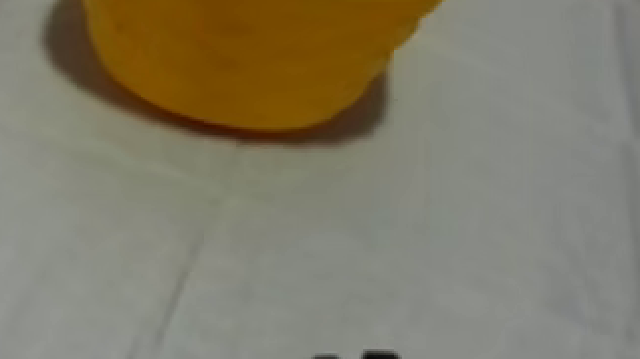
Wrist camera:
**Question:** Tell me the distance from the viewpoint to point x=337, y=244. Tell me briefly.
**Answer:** Depth: 0.34 meters.

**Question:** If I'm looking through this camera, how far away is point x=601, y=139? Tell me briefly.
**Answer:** Around 0.46 meters.

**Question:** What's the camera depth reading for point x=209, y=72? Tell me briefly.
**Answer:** 0.33 meters, roughly.

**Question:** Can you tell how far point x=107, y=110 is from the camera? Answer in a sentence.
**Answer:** The camera is 0.36 meters from point x=107, y=110.

